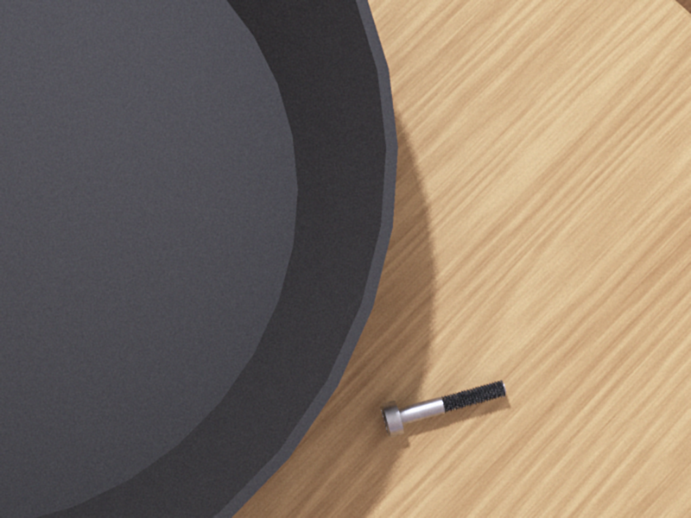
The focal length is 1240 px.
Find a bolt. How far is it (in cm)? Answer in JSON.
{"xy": [437, 406], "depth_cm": 33.7}
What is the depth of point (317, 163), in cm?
34.3
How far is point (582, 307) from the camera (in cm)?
34.9
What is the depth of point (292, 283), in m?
0.342
